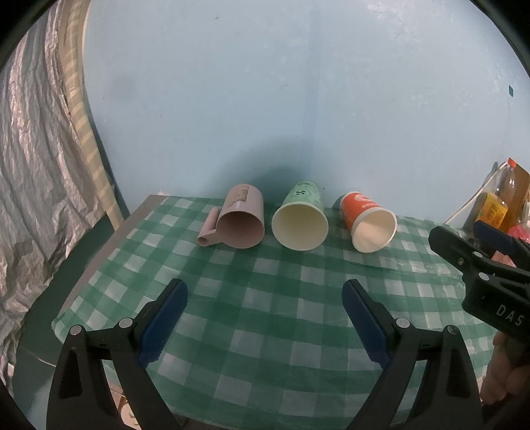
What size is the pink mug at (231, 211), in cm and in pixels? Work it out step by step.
Physical size ≈ 10.4 cm
Edges: (229, 246), (234, 186)
Size in the image = √((234 - 229)² + (246 - 186)²) = 60 px
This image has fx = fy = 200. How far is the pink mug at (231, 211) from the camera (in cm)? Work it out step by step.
Distance = focal length × physical size / size in the image = 200 × 10.4 / 60 = 34.7 cm
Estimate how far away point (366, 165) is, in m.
0.357
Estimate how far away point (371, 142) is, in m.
0.326
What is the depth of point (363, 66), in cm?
24.0
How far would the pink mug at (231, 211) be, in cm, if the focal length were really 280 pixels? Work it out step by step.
Distance = focal length × physical size / size in the image = 280 × 10.4 / 60 = 48.5 cm
